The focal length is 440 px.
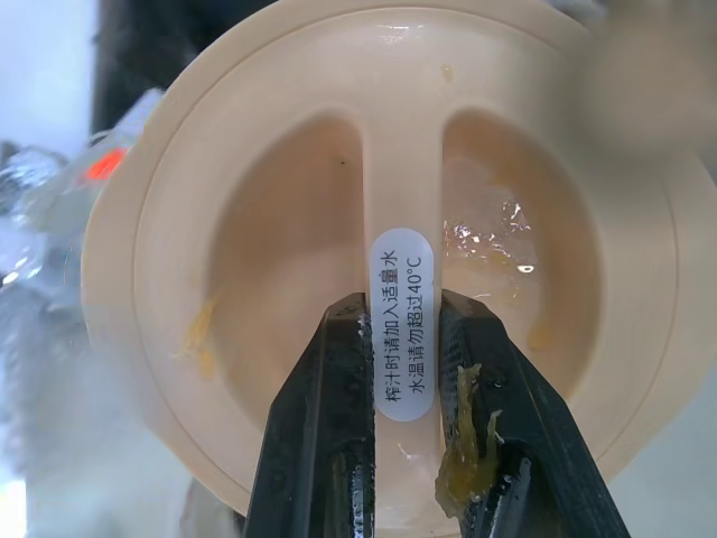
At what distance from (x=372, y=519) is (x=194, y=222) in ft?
0.23

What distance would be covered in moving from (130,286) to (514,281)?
9.5cm

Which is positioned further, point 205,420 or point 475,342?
point 205,420

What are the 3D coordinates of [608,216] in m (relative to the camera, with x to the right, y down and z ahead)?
(0.058, -0.013, 0.100)

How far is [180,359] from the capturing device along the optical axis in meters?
0.10

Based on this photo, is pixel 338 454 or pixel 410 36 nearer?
pixel 338 454

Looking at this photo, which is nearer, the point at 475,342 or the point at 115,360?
the point at 475,342

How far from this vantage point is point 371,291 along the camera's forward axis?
0.09 m

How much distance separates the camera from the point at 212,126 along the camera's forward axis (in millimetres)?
98

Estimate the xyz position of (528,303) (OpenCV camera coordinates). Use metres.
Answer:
(0.046, 0.008, 0.116)

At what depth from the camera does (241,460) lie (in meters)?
0.11

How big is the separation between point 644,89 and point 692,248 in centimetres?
3.8

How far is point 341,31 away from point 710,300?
0.10 m

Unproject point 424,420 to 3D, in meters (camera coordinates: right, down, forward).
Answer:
(0.015, 0.032, 0.095)

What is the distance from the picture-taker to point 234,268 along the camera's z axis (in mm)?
105

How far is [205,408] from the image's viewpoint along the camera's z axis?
0.10m

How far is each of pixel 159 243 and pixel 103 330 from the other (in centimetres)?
2.7

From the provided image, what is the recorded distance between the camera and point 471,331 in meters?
0.08

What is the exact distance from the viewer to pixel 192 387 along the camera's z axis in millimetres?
103

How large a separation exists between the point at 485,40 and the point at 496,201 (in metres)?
0.04

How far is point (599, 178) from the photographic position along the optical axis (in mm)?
99
